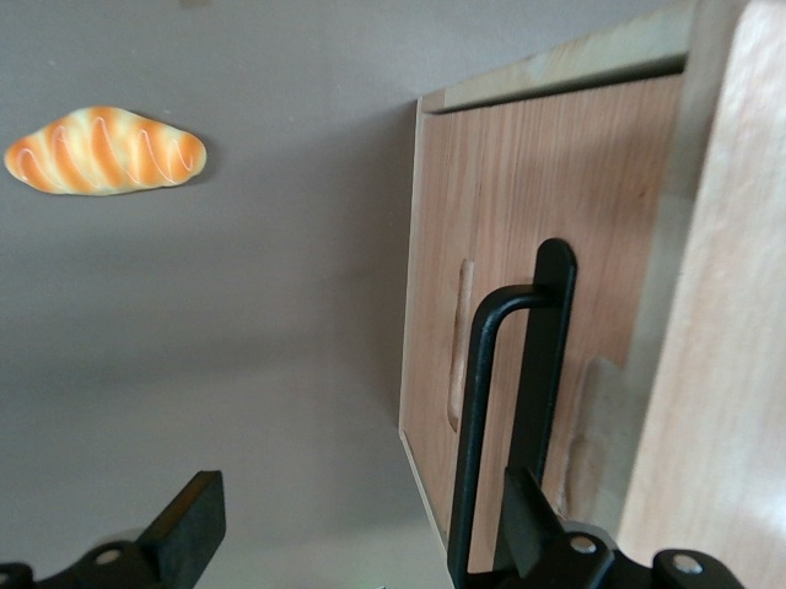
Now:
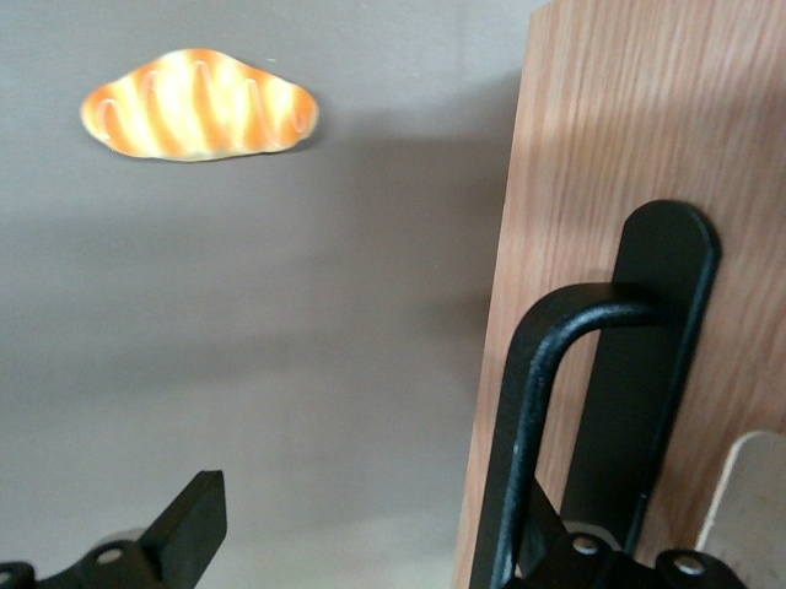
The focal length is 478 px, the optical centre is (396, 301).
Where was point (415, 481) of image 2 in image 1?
[324, 464]
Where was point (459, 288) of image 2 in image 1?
[346, 295]
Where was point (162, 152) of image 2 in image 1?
[74, 189]
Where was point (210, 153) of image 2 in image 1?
[116, 189]
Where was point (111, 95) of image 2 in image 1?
[27, 145]
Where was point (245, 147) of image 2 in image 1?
[143, 184]
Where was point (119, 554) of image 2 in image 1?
on the gripper
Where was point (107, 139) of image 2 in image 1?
[26, 180]
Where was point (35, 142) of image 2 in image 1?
out of view
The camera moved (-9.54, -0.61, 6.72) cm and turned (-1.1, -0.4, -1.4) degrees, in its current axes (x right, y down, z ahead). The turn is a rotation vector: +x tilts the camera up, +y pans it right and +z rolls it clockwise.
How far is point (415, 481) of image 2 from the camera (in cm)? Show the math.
Match in image 1: (324, 464)
Lens distortion: small
Corrected for the turn = (324, 464) rotated by (1.1, 0.4, 1.4) degrees = (324, 452)
Disparity in x = 324 - 415 = -91 px
Pixels from centre = 324 - 396 = -72 px
Depth = (focal length * move right - pixels from centre * move ahead) / disparity = (478 * (-9.54) - (-72) * 6.72) / (-91) = (-4560.12 - (-483.84)) / (-91) = -4076.28 / (-91) = 44.8 cm
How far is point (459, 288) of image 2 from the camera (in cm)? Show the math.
Match in image 1: (346, 295)
Lens distortion: small
Corrected for the turn = (346, 295) rotated by (1.1, 0.4, 1.4) degrees = (350, 285)
Disparity in x = 350 - 459 = -109 px
Pixels from centre = 350 - 396 = -46 px
Depth = (focal length * move right - pixels from centre * move ahead) / disparity = (478 * (-9.54) - (-46) * 6.72) / (-109) = (-4560.12 - (-309.12)) / (-109) = -4251 / (-109) = 39.0 cm
